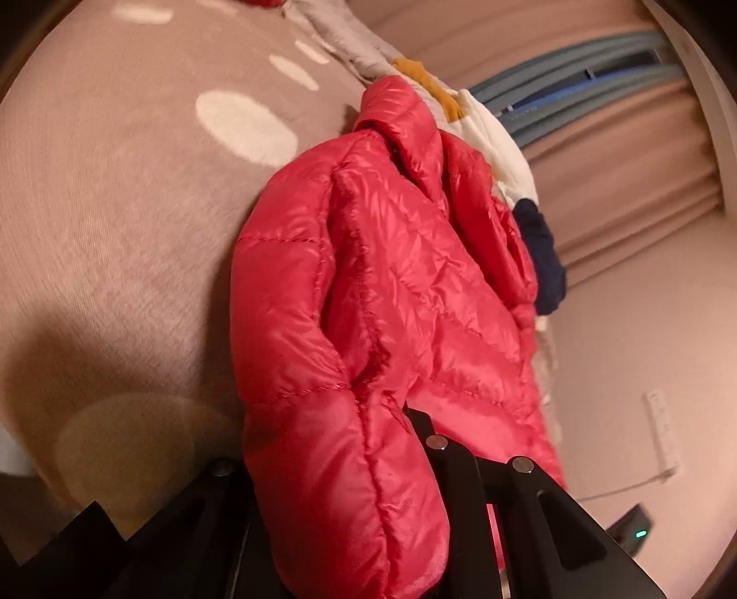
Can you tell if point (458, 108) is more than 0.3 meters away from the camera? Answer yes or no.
yes

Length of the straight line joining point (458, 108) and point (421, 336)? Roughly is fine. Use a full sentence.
The straight-line distance between point (458, 108) and point (421, 336) is 0.79 meters.

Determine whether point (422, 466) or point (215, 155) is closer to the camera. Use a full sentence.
Between point (215, 155) and point (422, 466), the nearer to the camera turns out to be point (422, 466).

